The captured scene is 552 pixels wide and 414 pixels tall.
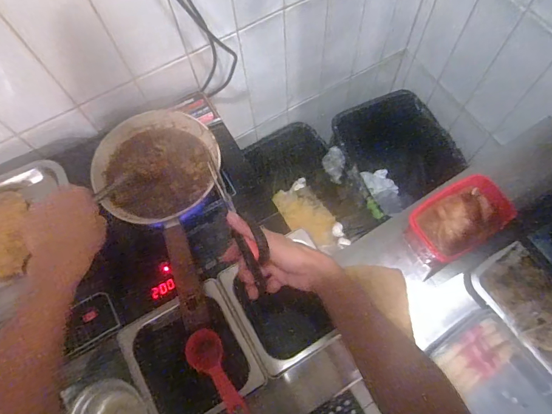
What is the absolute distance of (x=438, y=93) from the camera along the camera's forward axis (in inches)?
41.40

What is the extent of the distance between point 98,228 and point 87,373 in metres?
0.215

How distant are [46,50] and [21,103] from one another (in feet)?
0.327

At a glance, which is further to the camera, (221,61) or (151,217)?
(221,61)

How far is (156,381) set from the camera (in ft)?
1.848

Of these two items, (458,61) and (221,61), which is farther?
(458,61)

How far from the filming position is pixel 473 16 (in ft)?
2.704

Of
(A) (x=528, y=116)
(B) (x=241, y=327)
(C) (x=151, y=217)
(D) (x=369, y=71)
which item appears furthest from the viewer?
(D) (x=369, y=71)

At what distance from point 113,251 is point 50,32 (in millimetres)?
322

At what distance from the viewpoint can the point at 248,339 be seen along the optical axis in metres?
0.562

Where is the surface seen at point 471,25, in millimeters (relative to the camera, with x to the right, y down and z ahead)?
(442, -411, 841)

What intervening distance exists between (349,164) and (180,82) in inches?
18.25

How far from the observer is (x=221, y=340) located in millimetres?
565

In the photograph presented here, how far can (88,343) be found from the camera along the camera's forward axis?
0.589 m

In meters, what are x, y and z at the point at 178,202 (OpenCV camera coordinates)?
(-0.163, -0.008, 0.648)

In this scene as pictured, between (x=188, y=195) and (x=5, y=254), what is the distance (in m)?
0.270

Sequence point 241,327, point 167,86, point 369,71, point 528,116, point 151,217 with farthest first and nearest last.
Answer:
point 369,71 → point 528,116 → point 167,86 → point 151,217 → point 241,327

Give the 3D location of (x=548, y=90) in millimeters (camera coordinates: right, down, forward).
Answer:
(570, -245, 770)

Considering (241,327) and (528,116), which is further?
(528,116)

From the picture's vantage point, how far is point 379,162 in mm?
1284

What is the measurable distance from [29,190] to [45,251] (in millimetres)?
99

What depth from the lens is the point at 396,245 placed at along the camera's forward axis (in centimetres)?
68.4

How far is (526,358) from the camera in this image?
21.67 inches
